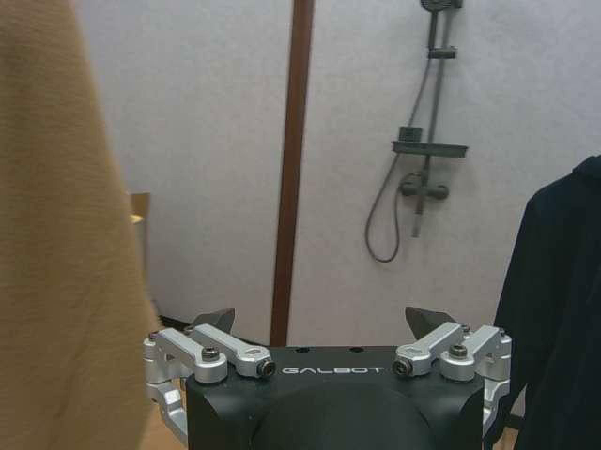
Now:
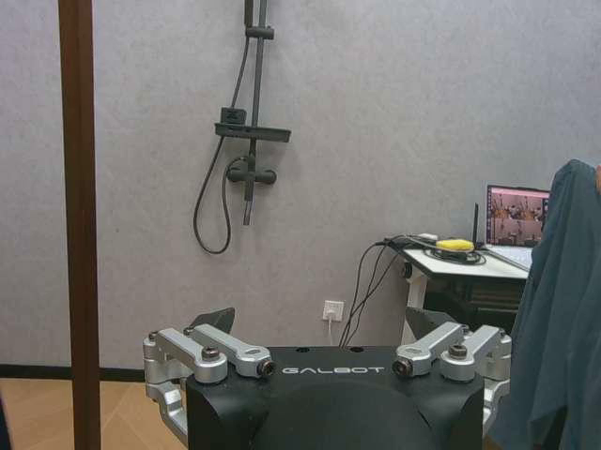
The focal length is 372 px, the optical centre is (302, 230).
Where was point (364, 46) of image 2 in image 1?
[560, 54]
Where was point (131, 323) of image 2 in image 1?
[304, 317]
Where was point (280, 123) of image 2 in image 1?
[457, 139]
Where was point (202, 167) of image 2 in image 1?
[377, 181]
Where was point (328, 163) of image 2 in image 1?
[507, 179]
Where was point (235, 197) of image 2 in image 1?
[406, 210]
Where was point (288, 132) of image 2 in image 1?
[465, 148]
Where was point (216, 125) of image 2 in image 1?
[393, 142]
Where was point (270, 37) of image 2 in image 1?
[452, 56]
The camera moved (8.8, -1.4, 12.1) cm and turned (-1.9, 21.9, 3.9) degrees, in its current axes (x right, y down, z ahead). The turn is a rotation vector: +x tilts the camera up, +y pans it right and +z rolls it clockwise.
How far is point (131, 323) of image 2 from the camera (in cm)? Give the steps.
Same point in image 1: (304, 317)
Lens distortion: small
Without the rotation = (304, 317) rotated by (1.9, -21.9, -3.9) degrees = (162, 314)
Disparity in x = 162 - 131 = 31 px
Pixels from centre = 162 - 302 = -140 px
Depth = (focal length * move right - pixels from centre * move ahead) / disparity = (372 * 8.8 - (-140) * 12.1) / 31 = (3273.6 - (-1694)) / 31 = 4967.6 / 31 = 160.2 cm
